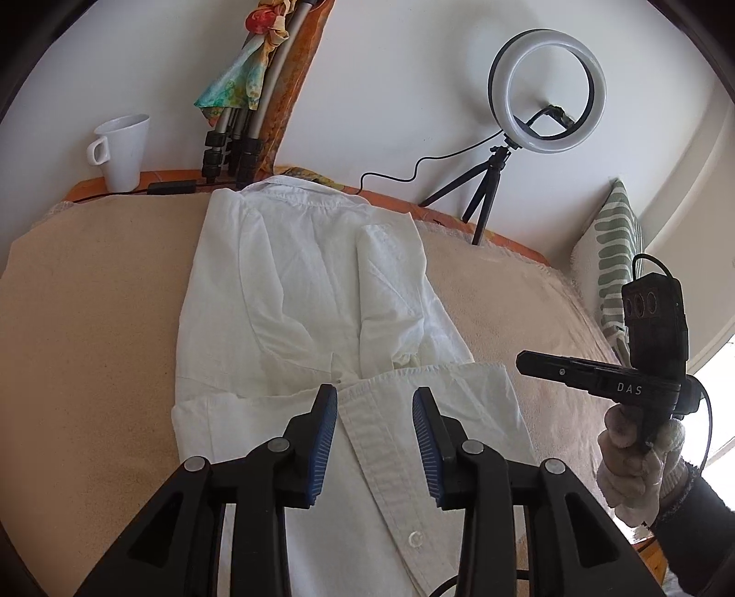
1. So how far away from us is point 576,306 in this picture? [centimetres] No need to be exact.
about 61 cm
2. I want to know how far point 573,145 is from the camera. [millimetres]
about 359 mm
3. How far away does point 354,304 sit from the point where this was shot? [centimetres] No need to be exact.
about 26 cm
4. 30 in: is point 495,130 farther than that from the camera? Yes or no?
no
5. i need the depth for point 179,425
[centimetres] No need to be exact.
about 13 cm
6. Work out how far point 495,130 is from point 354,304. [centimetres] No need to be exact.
about 45 cm
